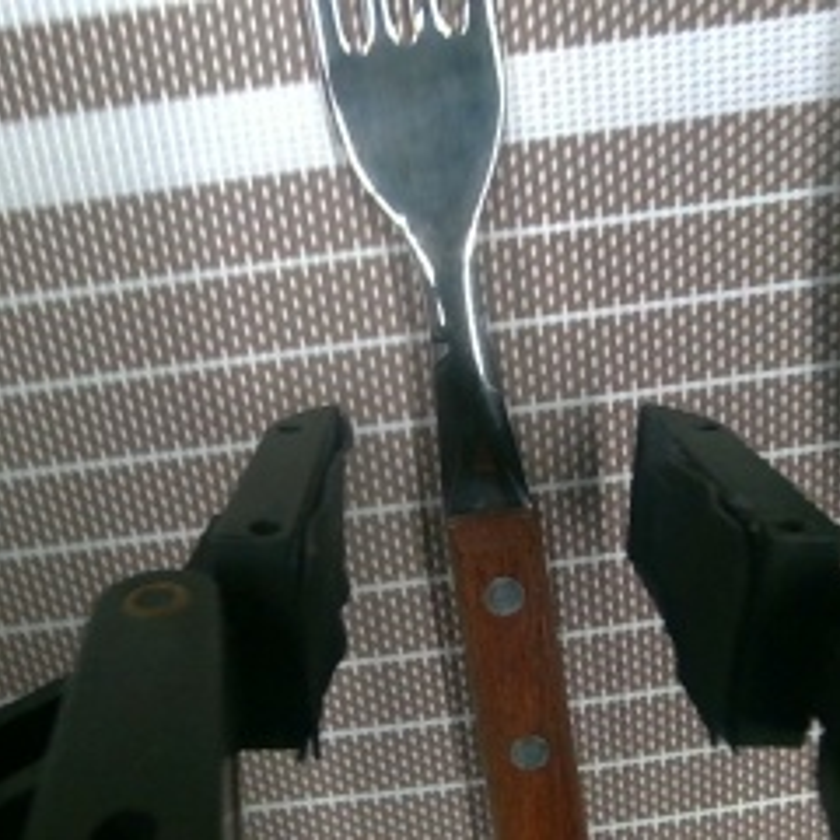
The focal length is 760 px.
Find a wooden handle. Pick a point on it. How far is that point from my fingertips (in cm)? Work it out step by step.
Where the fingertips would meet: pixel (481, 478), depth ≈ 11.2 cm
Wooden handle: pixel (512, 659), depth ≈ 10.8 cm
Ahead = object depth - fingertip depth = 10.8 - 11.2 = -0.4 cm
Right of the fingertips ≈ 0.4 cm
Down from the fingertips ≈ 2.5 cm
Distance = sqrt(ahead^2 + right^2 + down^2) = sqrt((-0.4)^2 + 0.4^2 + 2.5^2) = 2.6 cm
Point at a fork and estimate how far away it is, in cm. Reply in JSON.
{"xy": [414, 78], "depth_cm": 9.9}
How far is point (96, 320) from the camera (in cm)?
10.8
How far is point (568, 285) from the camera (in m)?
0.109
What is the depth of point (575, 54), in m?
0.101
